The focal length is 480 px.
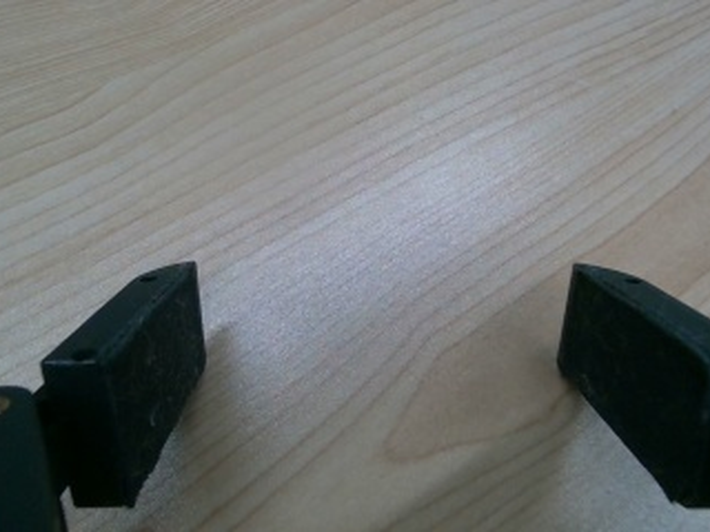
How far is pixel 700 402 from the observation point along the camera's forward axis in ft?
0.207

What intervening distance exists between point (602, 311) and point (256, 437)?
6.8 centimetres

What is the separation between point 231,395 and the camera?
0.328ft

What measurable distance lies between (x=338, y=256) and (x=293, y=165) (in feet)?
0.100

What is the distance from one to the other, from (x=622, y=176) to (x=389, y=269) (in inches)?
2.76

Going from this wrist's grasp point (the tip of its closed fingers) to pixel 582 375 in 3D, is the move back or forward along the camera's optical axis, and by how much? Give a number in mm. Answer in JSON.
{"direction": "back", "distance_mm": 22}

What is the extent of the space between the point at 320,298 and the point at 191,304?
0.033 meters

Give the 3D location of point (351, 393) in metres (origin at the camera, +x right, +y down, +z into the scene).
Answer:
(-0.001, 0.027, 0.101)

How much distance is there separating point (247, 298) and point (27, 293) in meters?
0.051

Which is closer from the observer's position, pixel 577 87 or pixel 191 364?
pixel 191 364

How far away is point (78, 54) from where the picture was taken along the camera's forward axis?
147 mm

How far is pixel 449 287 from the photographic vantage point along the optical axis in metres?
0.114

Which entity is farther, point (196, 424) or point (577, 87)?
point (577, 87)

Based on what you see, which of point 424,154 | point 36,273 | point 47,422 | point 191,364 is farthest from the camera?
point 424,154

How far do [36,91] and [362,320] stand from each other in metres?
0.120

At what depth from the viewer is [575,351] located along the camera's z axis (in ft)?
0.297

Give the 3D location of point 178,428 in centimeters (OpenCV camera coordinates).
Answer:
(-3.6, 3.3, 9.6)

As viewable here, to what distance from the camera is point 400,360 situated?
0.345ft

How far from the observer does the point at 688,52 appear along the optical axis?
0.157 metres

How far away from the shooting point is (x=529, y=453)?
9.7 centimetres

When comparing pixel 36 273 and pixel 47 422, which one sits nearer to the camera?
pixel 47 422

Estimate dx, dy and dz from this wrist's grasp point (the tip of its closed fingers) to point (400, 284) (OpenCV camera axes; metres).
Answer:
(0.006, -0.003, 0.000)

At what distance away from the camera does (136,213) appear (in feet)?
0.395

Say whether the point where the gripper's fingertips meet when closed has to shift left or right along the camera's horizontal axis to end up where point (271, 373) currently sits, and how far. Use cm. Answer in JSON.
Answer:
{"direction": "left", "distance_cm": 2.3}

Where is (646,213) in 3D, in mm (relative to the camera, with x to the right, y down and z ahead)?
(75, -13, 126)

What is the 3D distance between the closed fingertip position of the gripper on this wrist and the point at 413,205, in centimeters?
2.8

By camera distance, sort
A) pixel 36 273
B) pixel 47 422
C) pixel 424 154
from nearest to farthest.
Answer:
pixel 47 422 < pixel 36 273 < pixel 424 154
